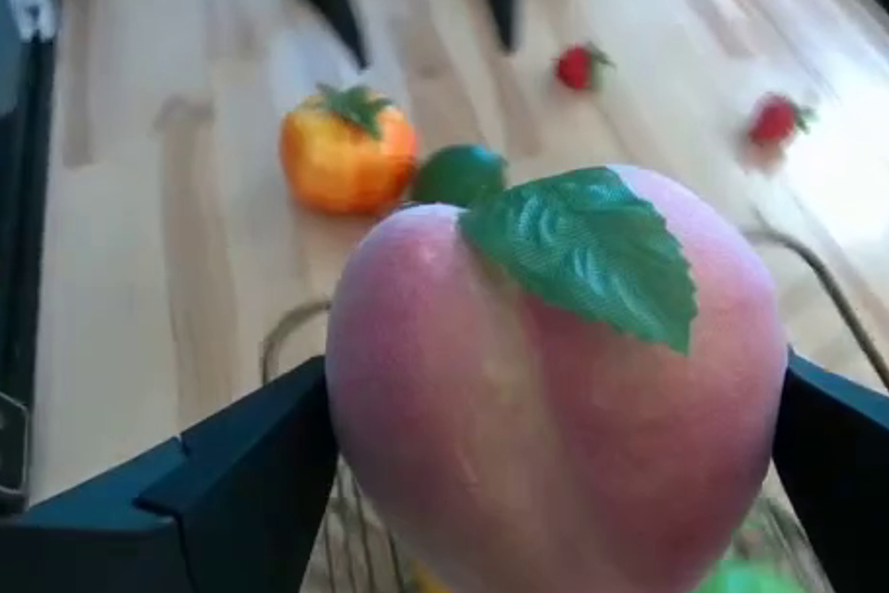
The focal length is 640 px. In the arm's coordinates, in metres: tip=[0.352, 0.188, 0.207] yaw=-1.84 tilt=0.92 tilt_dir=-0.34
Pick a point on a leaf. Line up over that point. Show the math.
Leaf: pixel (593, 246)
Spot straight below the gripper: (570, 390)
Error right in the picture: about -0.003 m
Error up in the picture: about 0.006 m
Picture right, in the arm's axes = (cos(yaw), sin(yaw)) = (cos(-1.84), sin(-1.84)) = (-0.266, -0.964)
Picture up, in the arm's axes = (-sin(yaw), cos(yaw)) = (0.964, -0.266)
Move = error right * picture right + error up * picture up = -0.003 * (-0.266, -0.964) + 0.006 * (0.964, -0.266) = (0.007, 0.001) m
New position = tip + move = (0.352, 0.188) + (0.007, 0.001) = (0.359, 0.189) m
Length of the move = sqrt(0.007^2 + 0.001^2) = 0.007 m
Lined up to begin with (within 0.02 m)? 0.007 < 0.02, so yes
